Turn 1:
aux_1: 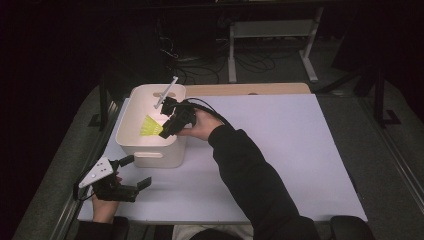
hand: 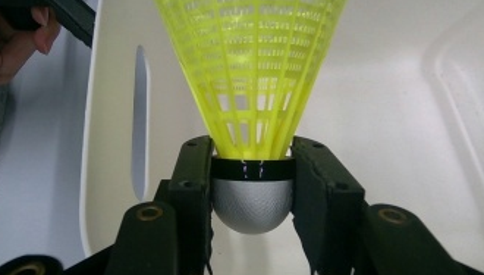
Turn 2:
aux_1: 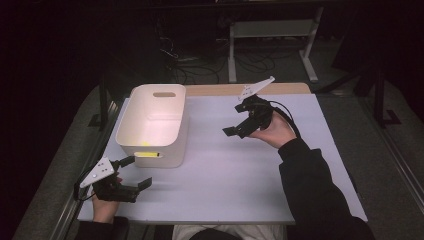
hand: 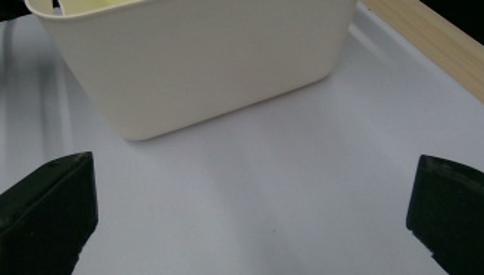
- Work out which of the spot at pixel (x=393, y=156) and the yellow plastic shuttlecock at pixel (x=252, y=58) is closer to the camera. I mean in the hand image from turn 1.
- The yellow plastic shuttlecock at pixel (x=252, y=58).
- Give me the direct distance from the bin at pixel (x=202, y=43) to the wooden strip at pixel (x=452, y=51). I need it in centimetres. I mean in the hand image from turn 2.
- Approx. 33.4 cm.
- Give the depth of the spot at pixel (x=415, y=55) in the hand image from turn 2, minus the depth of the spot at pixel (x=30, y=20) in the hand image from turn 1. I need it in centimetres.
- 17.7 cm.
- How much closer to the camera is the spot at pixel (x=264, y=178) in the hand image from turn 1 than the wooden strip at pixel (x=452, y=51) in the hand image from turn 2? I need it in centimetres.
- 31.5 cm.
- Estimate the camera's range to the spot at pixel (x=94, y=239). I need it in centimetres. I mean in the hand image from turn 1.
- Approx. 9.2 cm.
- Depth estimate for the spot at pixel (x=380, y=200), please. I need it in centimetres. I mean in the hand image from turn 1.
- Approx. 23.9 cm.
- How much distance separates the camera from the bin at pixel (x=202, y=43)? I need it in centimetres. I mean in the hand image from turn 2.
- Approx. 22.9 cm.
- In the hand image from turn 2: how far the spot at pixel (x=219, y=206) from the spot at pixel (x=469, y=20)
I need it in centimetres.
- Approx. 135.7 cm.
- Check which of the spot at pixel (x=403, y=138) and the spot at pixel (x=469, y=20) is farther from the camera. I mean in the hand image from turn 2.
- The spot at pixel (x=469, y=20).
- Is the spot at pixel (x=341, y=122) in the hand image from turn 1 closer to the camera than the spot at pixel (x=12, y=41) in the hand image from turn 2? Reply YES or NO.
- YES.
